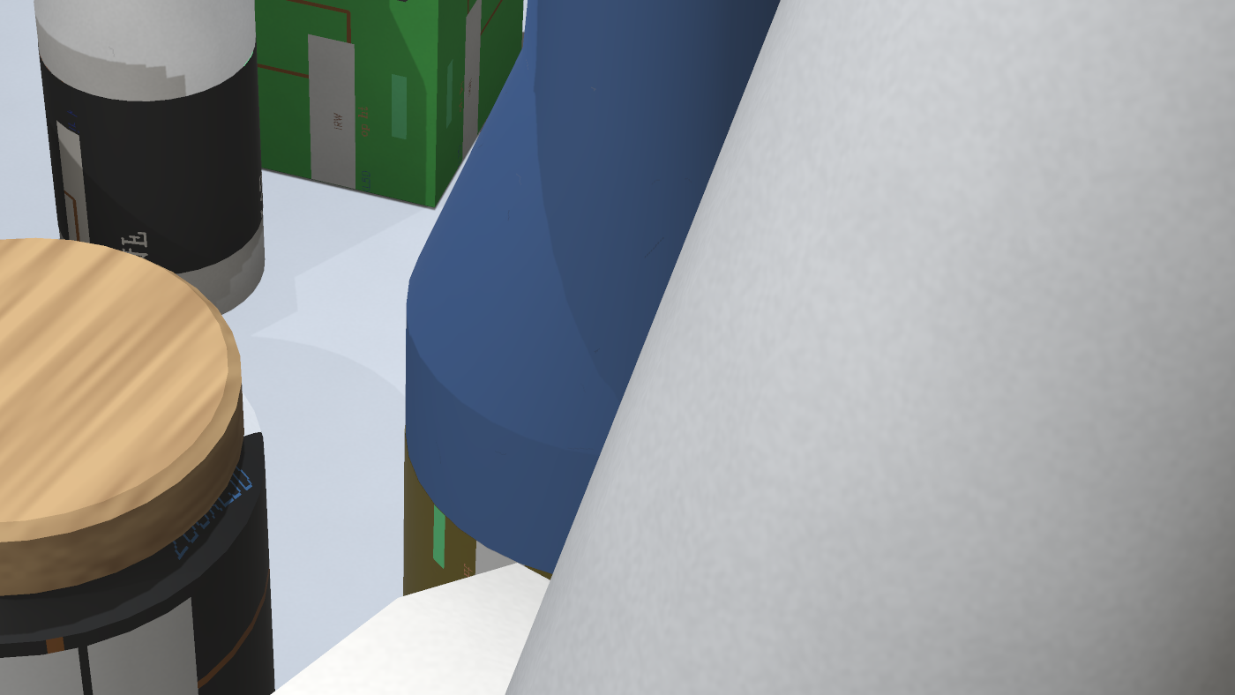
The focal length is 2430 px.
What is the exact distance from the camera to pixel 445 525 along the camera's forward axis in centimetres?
32.9

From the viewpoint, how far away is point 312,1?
21.17 inches

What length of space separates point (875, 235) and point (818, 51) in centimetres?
1.4

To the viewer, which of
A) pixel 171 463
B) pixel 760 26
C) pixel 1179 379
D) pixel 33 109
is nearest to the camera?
pixel 1179 379

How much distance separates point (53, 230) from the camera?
55.1 cm

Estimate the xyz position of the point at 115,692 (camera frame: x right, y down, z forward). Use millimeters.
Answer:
(-76, 53, 370)

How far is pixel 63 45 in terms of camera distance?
1.592ft

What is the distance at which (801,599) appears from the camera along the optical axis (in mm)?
156

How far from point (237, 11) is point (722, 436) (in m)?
0.351

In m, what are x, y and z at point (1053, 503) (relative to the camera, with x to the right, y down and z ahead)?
(0.027, 0.009, 0.148)

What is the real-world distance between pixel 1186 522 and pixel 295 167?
0.438 metres

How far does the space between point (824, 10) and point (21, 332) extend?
9.66 inches

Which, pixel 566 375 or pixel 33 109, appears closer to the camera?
pixel 566 375

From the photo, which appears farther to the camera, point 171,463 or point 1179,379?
point 171,463

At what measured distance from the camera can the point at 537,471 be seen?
31.1 cm

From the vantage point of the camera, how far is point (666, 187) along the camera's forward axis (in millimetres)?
293

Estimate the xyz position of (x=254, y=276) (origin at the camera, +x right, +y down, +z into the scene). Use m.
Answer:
(-0.080, -0.016, 0.538)

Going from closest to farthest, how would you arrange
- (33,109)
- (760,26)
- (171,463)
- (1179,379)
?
(1179,379)
(760,26)
(171,463)
(33,109)

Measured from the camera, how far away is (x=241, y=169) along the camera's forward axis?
1.687ft

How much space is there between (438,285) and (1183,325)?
0.592 feet

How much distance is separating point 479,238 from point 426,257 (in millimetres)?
17

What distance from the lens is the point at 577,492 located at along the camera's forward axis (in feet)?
1.020

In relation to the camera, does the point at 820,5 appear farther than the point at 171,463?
No
